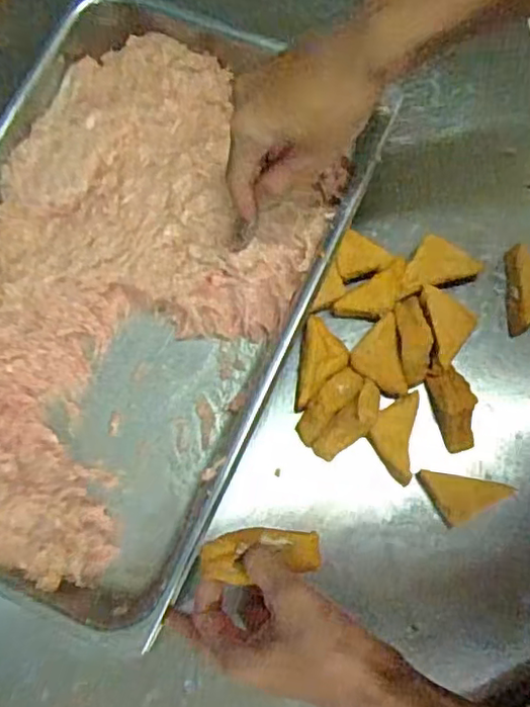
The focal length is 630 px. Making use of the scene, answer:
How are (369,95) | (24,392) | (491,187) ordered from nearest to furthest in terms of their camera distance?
(369,95) → (24,392) → (491,187)

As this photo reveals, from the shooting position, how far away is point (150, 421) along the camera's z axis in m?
0.581

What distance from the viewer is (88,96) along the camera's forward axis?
0.629 metres

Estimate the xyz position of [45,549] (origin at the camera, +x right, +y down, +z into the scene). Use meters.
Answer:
(-0.176, 0.157, 0.505)

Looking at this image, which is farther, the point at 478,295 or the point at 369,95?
the point at 478,295

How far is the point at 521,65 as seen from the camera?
649 mm

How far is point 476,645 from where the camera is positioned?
20.60 inches

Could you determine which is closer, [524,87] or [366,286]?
[366,286]

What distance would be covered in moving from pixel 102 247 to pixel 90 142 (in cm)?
10.5

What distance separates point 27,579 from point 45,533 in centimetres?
3.7

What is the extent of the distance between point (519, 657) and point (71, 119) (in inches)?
24.97

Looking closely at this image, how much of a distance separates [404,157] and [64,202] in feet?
1.088

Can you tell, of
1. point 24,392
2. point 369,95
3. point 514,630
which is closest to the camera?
point 369,95

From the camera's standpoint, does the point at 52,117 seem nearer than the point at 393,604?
No

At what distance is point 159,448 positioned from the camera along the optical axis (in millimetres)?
570

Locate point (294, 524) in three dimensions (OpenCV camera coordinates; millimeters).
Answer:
(27, 154, 561)

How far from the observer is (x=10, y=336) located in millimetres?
586

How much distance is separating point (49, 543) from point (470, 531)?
0.364m

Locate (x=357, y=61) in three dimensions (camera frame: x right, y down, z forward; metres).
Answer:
(0.058, -0.181, 0.406)

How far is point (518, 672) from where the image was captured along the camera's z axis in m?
0.514

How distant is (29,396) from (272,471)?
22.9cm

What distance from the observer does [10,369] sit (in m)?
0.581

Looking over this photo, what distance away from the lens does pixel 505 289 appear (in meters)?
0.602
